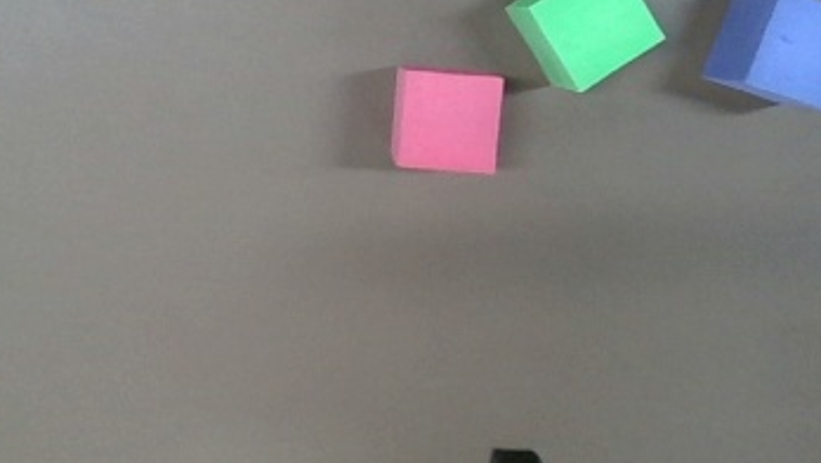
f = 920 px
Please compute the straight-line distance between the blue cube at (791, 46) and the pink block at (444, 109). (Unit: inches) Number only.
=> 8.3
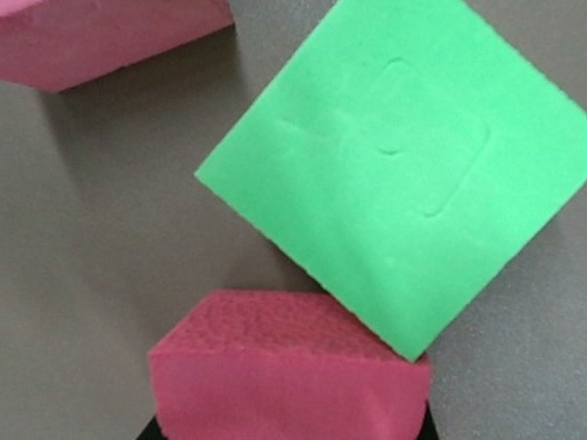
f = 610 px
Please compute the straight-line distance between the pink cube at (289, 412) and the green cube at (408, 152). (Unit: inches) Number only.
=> 2.3
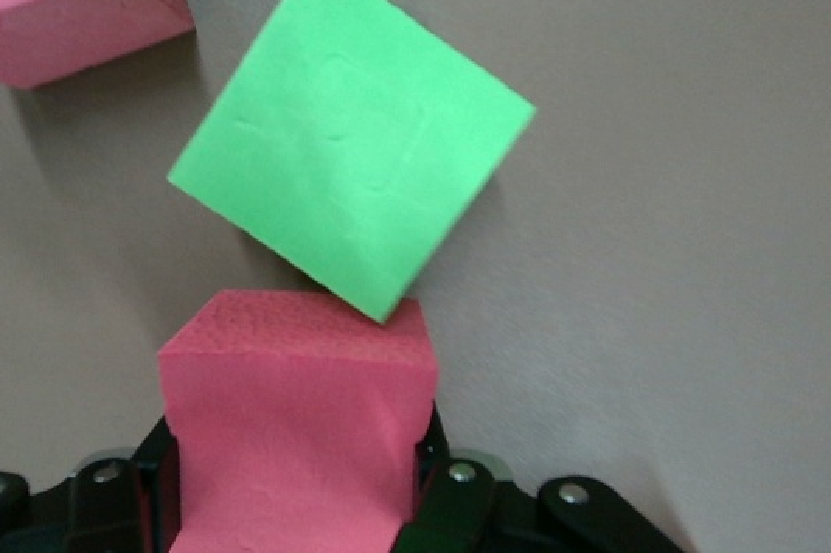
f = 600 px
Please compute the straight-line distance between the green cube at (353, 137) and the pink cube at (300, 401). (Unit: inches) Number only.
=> 2.3
